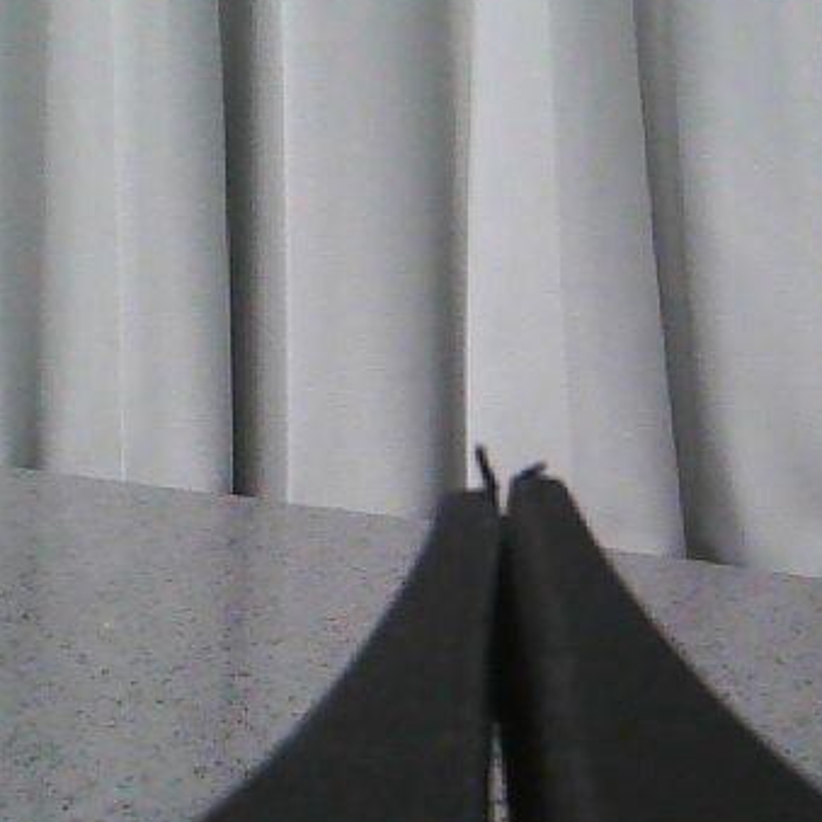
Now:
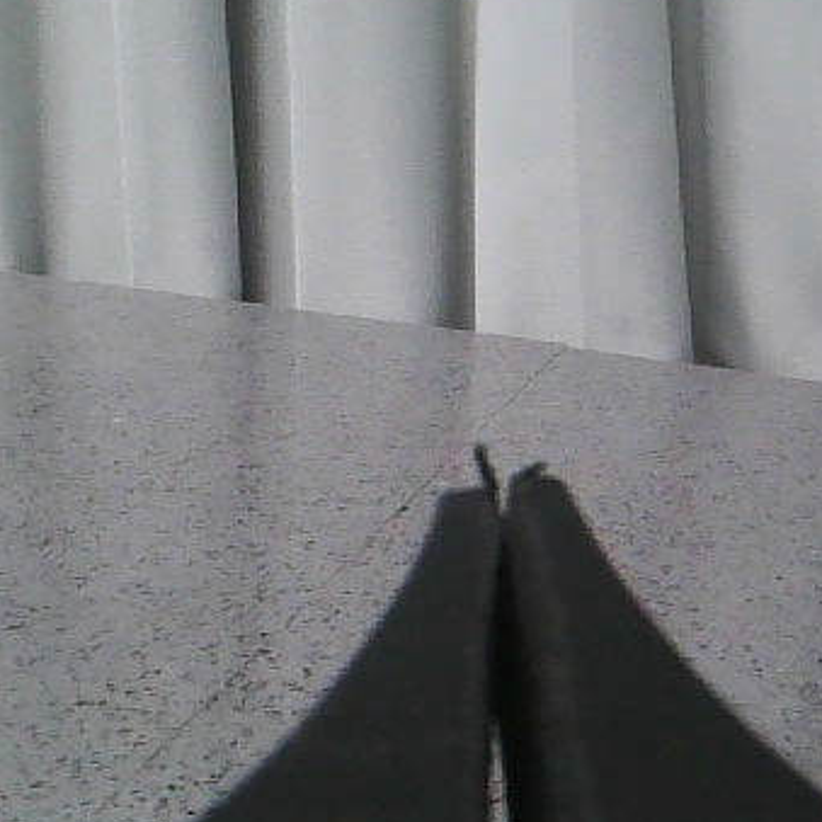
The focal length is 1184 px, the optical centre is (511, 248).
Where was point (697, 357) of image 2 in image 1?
[688, 552]
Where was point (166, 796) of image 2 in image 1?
out of view
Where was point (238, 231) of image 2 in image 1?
[233, 423]
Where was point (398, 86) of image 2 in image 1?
[393, 281]
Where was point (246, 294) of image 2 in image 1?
[238, 487]
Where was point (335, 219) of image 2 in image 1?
[329, 411]
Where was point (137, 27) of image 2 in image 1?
[141, 227]
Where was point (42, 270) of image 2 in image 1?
[35, 463]
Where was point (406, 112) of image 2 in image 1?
[400, 306]
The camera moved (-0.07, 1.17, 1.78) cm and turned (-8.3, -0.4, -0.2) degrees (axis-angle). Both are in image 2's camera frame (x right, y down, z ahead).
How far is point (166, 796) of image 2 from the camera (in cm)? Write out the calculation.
In image 1: out of view, so can't triangulate
Depth ≈ 29.2 cm
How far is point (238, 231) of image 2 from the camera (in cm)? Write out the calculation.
In image 1: (233, 423)
Lens distortion: small
With the camera's turn undone = (233, 423) rotated by (8.3, 0.4, 0.2) degrees = (244, 249)
Shift in y = 249 - 231 = 18 px
Pixels from centre = 249 - 248 = 1 px
Depth = (focal length * move down - pixels from centre * move ahead) / shift = (1184 * 1.17 - 1 * 1.78) / 18 = (1385.28 - 1.78) / 18 = 1383.5 / 18 = 76.9 cm
